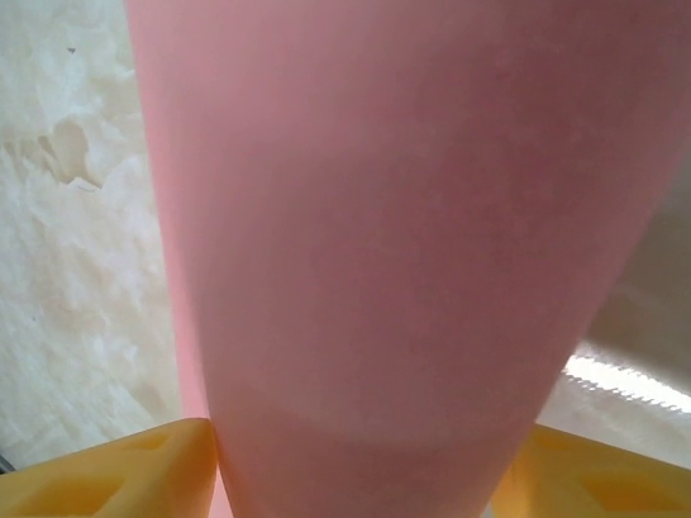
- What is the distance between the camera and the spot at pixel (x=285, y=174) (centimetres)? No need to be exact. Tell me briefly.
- Somewhere near 6 centimetres.
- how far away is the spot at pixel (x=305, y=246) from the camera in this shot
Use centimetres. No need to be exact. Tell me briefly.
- Around 6 centimetres.
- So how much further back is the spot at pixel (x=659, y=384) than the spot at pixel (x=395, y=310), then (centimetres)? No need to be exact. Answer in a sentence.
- The spot at pixel (x=659, y=384) is farther by 4 centimetres.
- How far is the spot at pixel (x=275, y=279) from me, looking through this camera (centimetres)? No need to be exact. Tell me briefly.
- 7 centimetres or so.
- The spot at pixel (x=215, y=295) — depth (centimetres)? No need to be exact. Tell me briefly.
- About 8 centimetres.
